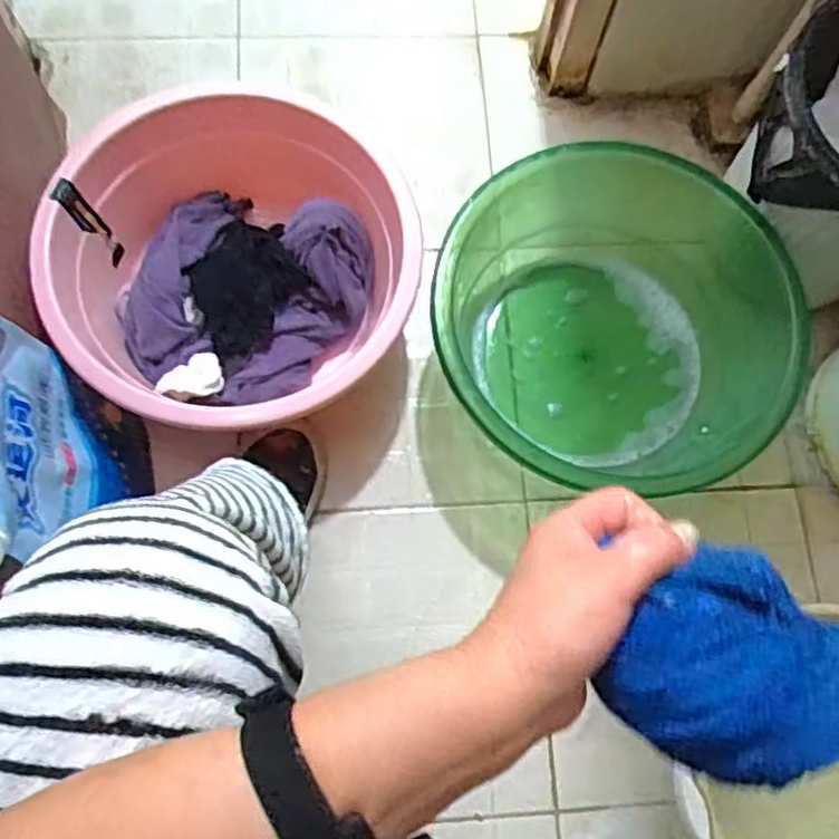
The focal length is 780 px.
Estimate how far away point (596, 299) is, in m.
0.737
